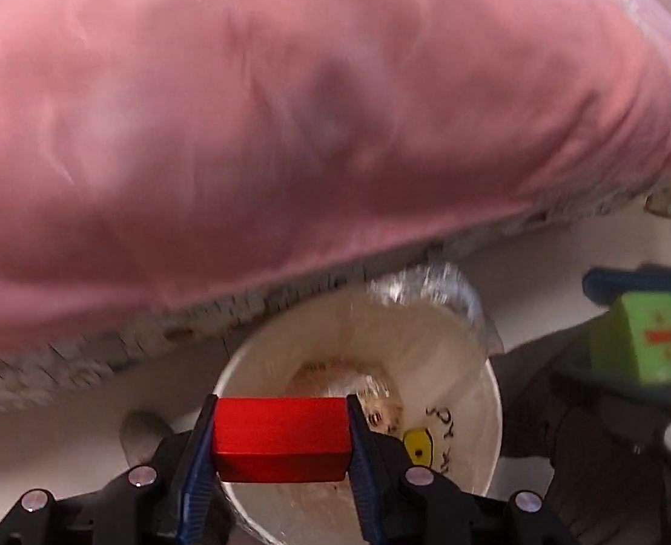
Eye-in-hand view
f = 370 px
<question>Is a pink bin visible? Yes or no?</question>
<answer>No</answer>
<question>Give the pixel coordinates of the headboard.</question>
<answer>No headboard in view, so I can't say.</answer>
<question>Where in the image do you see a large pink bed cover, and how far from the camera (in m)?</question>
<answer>(220, 125), 0.12 m</answer>
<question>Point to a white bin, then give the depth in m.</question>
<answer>(456, 349), 0.33 m</answer>
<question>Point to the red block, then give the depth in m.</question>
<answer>(281, 440), 0.09 m</answer>
